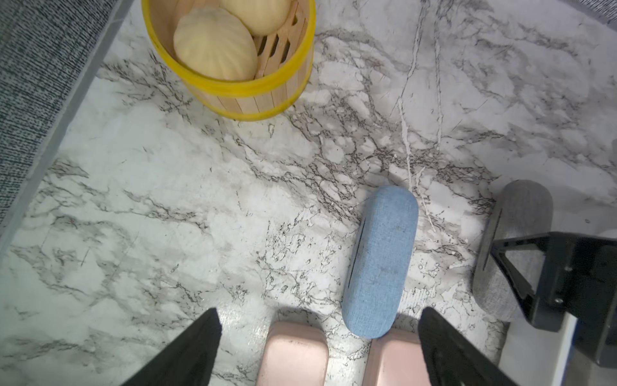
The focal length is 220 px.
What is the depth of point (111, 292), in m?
0.231
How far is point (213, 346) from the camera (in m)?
0.089
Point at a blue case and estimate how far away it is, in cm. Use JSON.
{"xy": [384, 244], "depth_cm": 22.6}
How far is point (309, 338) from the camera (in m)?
0.221
